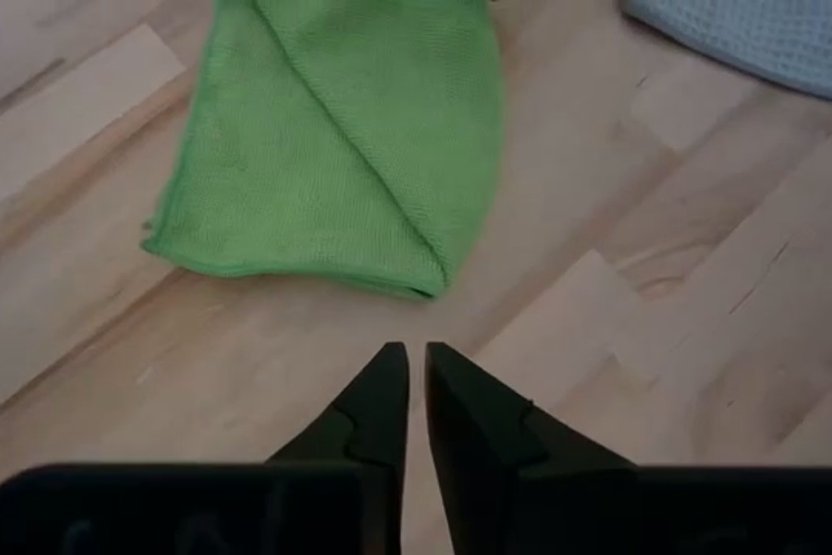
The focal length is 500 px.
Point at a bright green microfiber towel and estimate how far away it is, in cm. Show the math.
Position in the image: (335, 178)
Opposite edges: (190, 120), (497, 154)
Size in the image = √((497 − 190)² + (154 − 120)²) = 309 px
Actual size ≈ 17.1 cm
Depth = focal length × actual size ÷ size in the image = 500 × 17.1 ÷ 309 = 27.7 cm
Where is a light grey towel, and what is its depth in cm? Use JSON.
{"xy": [791, 40], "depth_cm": 30.0}
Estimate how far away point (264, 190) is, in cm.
26.3
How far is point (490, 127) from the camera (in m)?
0.286
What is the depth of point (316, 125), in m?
0.271
